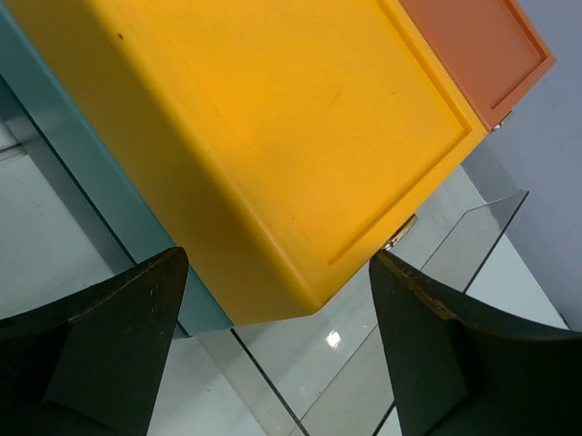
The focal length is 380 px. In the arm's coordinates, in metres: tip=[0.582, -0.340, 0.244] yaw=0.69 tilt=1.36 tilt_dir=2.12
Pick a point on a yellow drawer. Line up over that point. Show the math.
Yellow drawer: pixel (257, 120)
Going straight down, the gripper lands at: (277, 255)
Gap right in the picture ~ -0.022 m
Gap up in the picture ~ 0.043 m
Picture right, in the arm's axes = (cos(yaw), sin(yaw)) = (cos(0.69), sin(0.69)) = (0.771, 0.637)
Picture up, in the arm's axes = (-sin(yaw), cos(yaw)) = (-0.637, 0.771)
Move = gap right * picture right + gap up * picture up = -0.022 * (0.771, 0.637) + 0.043 * (-0.637, 0.771) = (-0.044, 0.019) m
New position = tip + move = (0.582, -0.340) + (-0.044, 0.019) = (0.538, -0.321) m
Distance to move = sqrt((-0.044)**2 + 0.019**2) = 0.048 m
Lined up before moving (within 0.02 m)? 0.048 >= 0.02, so no
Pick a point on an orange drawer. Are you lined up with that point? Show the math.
Orange drawer: pixel (473, 34)
Going straight down, the gripper lands at: (277, 255)
Gap right in the picture ~ 0.131 m
Gap up in the picture ~ 0.172 m
Picture right, in the arm's axes = (cos(yaw), sin(yaw)) = (cos(0.69), sin(0.69)) = (0.771, 0.637)
Picture up, in the arm's axes = (-sin(yaw), cos(yaw)) = (-0.637, 0.771)
Move = gap right * picture right + gap up * picture up = 0.131 * (0.771, 0.637) + 0.172 * (-0.637, 0.771) = (-0.009, 0.216) m
New position = tip + move = (0.582, -0.340) + (-0.009, 0.216) = (0.573, -0.124) m
Distance to move = sqrt((-0.009)**2 + 0.216**2) = 0.216 m
Lined up (within 0.02 m)? 0.216 >= 0.02, so no
